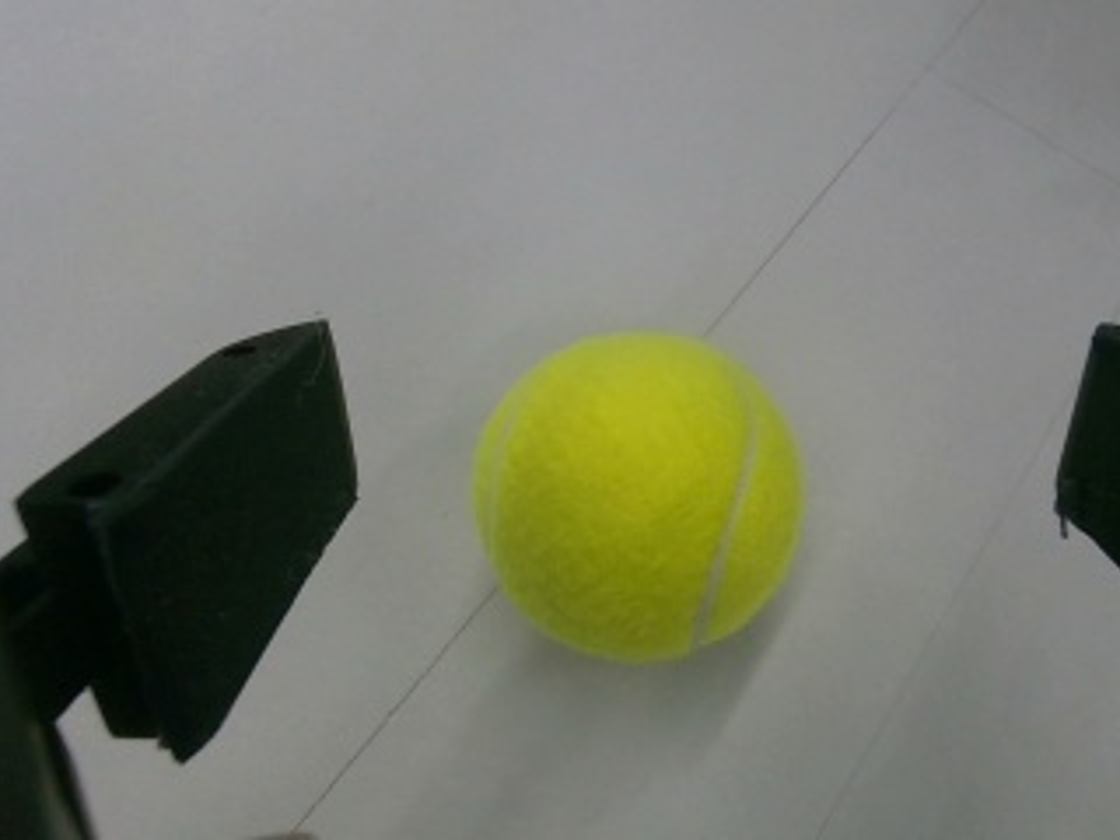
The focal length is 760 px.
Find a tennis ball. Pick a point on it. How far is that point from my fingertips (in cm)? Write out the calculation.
Where the fingertips would meet: at (691, 387), depth ≈ 10.8 cm
Tennis ball: at (635, 463), depth ≈ 12.8 cm
Forward = object depth - fingertip depth = 12.8 - 10.8 = 2.0 cm
Right of the fingertips ≈ -0.9 cm
Down from the fingertips ≈ 1.2 cm
Total distance = √(forward² + right² + down²) = √(2.0² + (-0.9)² + 1.2²) = 2.5 cm
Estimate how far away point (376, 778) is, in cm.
16.1
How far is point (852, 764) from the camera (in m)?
0.17
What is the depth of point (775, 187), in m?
0.23
